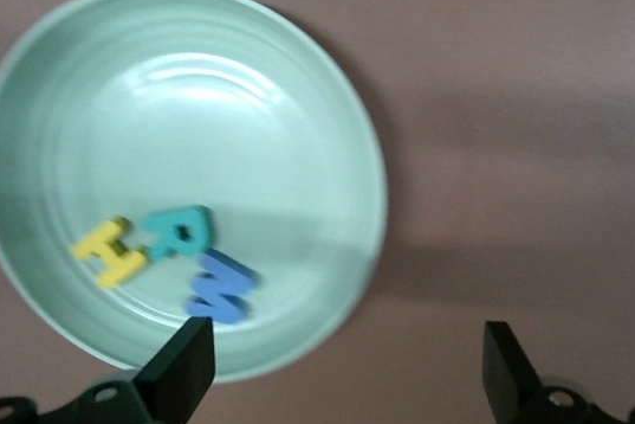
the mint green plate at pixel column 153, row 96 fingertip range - 16.1 centimeters
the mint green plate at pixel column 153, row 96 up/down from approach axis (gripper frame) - up: 9.3 centimeters
